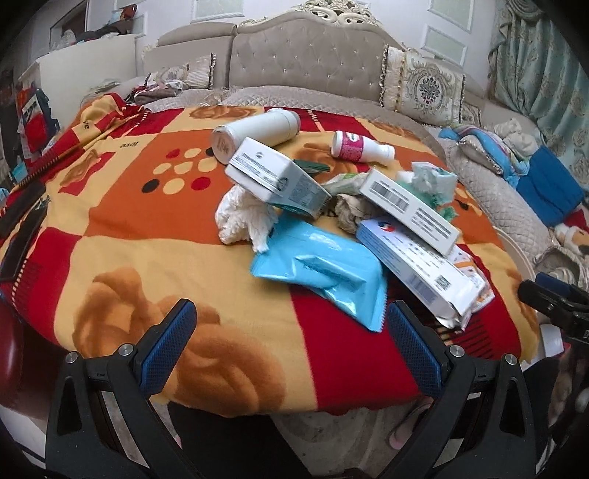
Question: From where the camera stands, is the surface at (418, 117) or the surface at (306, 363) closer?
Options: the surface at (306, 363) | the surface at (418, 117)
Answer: the surface at (306, 363)

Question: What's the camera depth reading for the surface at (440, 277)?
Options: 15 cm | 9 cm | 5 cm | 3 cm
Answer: 15 cm

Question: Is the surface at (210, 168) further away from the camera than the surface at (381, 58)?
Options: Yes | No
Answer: No

